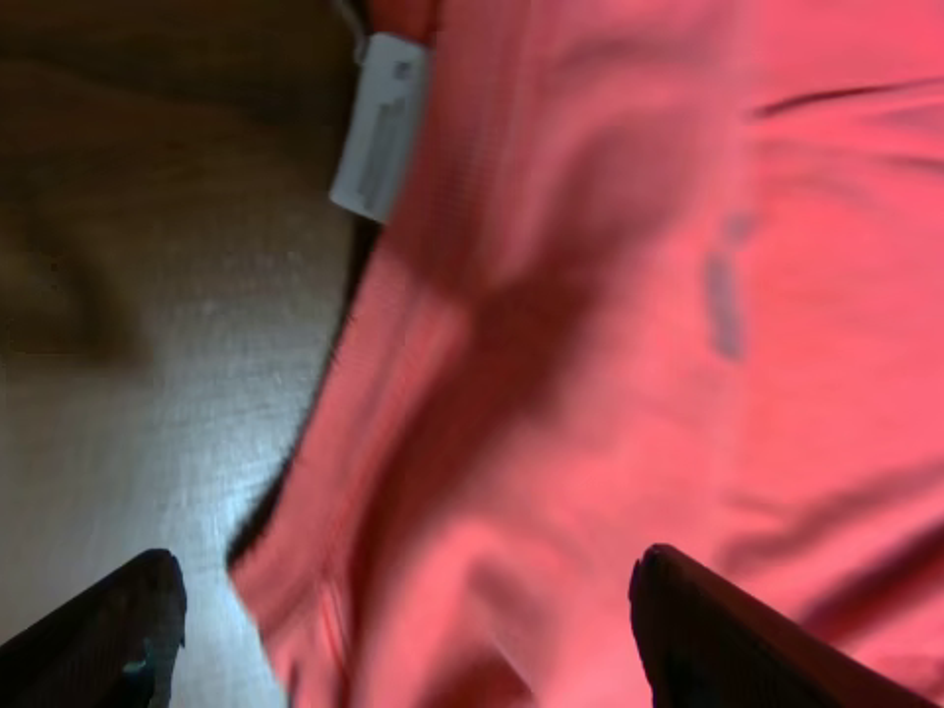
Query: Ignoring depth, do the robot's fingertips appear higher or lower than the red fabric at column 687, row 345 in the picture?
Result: lower
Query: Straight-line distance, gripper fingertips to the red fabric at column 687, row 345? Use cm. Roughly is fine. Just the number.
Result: 11
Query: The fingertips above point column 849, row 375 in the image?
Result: no
